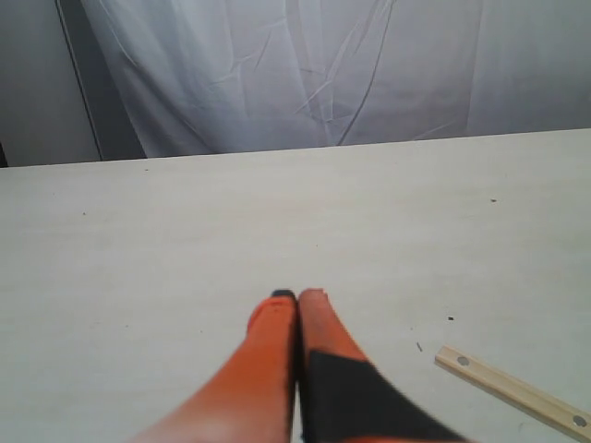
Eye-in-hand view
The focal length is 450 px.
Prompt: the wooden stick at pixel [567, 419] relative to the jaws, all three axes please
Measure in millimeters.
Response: 174 millimetres to the right / 163 millimetres down / 126 millimetres forward

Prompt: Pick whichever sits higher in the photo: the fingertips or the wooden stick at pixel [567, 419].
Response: the fingertips

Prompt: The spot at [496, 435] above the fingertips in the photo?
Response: no

